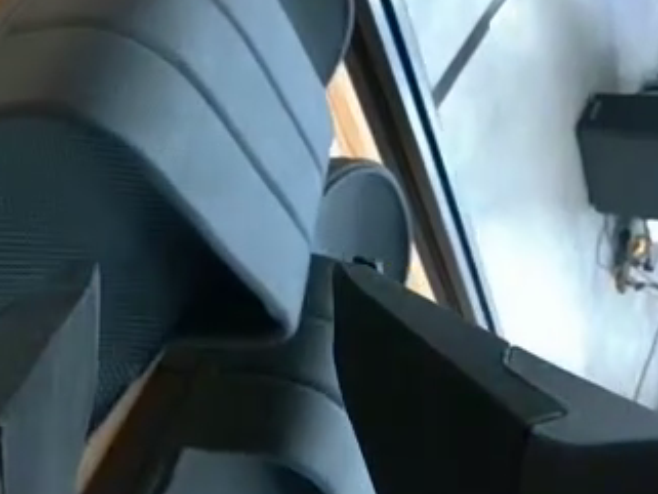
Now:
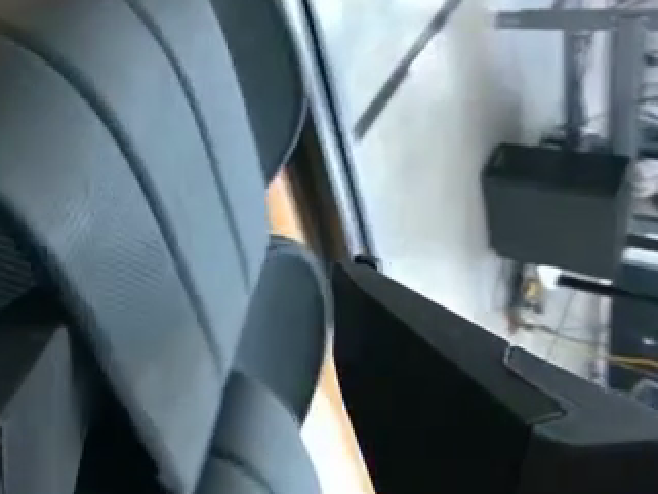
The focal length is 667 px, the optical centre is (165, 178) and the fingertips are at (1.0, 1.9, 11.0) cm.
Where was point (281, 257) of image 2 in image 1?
[367, 176]
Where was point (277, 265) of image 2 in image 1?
[364, 183]
